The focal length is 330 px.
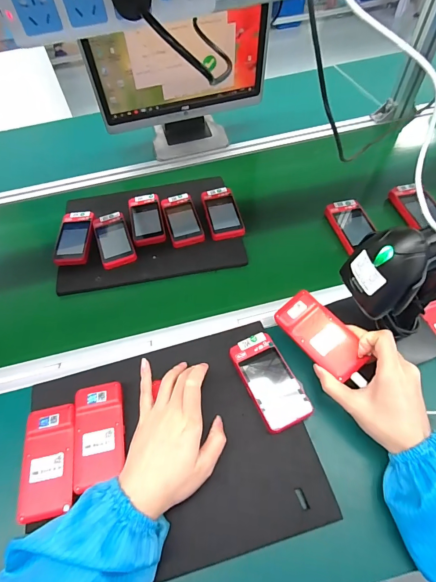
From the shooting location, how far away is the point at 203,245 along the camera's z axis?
1.990ft

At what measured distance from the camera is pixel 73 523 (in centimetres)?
30.9

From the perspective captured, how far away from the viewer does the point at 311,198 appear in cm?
101.4

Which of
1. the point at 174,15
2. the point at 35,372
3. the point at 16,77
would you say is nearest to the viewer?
the point at 174,15

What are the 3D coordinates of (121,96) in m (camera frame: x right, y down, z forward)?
(-0.211, -0.424, 0.676)

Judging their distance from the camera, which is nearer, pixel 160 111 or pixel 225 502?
pixel 225 502

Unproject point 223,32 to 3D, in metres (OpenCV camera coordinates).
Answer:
(0.011, -0.535, 0.644)

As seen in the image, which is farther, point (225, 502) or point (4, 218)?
point (4, 218)

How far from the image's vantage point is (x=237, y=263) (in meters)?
0.593

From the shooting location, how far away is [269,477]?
405 mm

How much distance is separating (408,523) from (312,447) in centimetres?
10.8

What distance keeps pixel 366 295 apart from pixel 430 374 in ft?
0.823

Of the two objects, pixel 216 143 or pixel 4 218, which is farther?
pixel 4 218

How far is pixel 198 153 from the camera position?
2.570ft

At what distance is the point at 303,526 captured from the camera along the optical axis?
382mm

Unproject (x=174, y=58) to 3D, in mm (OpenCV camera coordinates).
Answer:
(-92, -482, 644)

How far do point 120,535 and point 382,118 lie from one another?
96.9 centimetres

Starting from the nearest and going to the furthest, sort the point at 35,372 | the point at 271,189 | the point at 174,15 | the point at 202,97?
the point at 174,15
the point at 35,372
the point at 202,97
the point at 271,189

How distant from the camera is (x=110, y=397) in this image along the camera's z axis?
435 mm

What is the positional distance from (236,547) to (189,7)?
55.4cm

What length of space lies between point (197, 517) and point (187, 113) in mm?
771

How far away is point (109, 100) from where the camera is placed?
2.210 ft

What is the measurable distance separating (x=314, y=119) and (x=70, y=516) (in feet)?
3.847
